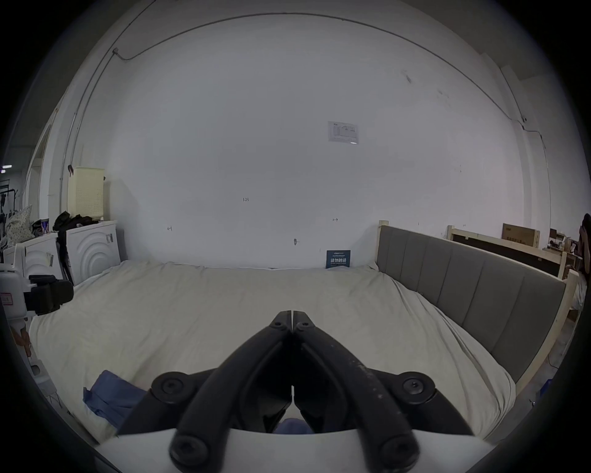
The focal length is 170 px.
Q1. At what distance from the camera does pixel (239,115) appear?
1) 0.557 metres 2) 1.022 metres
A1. 2

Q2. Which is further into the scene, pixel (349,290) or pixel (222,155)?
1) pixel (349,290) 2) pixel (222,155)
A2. 2

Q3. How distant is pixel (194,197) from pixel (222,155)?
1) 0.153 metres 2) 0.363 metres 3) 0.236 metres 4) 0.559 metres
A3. 2

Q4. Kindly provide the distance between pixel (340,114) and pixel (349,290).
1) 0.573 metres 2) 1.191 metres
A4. 2

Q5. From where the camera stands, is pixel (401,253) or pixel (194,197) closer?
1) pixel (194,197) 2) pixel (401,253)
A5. 2

